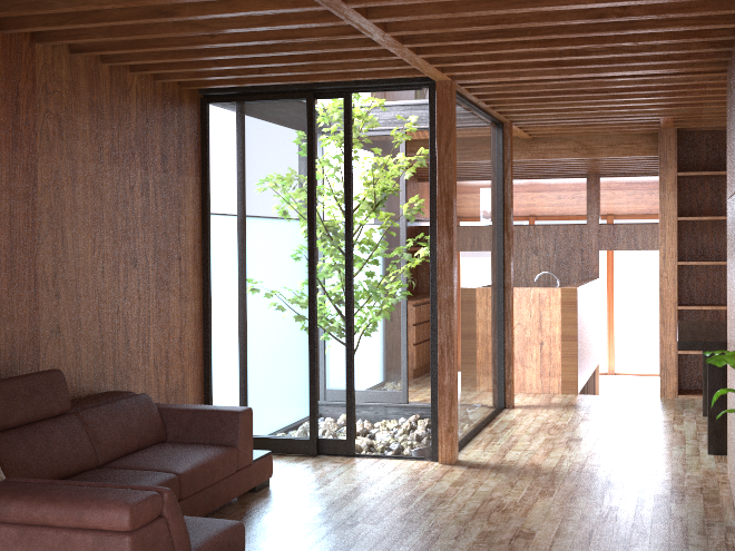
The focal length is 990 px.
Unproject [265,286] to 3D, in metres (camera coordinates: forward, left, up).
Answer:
(6.28, 0.64, -0.07)

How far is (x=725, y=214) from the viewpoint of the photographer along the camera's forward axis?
334 inches

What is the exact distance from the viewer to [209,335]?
6.40m

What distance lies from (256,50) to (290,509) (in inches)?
91.3

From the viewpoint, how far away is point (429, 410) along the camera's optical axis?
811 centimetres

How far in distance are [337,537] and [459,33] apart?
2422 millimetres

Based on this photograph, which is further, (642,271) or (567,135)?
(642,271)

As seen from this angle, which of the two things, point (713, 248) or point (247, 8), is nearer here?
point (247, 8)

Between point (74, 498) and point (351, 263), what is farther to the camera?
point (351, 263)

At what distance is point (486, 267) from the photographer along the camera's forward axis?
23.9 feet

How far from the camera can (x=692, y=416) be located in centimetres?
739

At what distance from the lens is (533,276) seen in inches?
438

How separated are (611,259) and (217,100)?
311 inches

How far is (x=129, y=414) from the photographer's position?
4.97m

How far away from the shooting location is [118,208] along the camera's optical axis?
5.46 metres

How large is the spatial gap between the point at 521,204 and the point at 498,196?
139 inches

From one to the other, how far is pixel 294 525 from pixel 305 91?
9.10ft

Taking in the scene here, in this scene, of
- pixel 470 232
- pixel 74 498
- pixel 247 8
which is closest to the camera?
pixel 74 498

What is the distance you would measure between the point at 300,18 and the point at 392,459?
9.45 feet

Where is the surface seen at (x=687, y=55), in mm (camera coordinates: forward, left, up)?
(5190, -1711, 1179)

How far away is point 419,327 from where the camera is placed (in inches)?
387

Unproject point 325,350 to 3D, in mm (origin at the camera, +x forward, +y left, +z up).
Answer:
(6223, 260, -468)

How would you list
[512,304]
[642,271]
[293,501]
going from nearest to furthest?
1. [293,501]
2. [512,304]
3. [642,271]
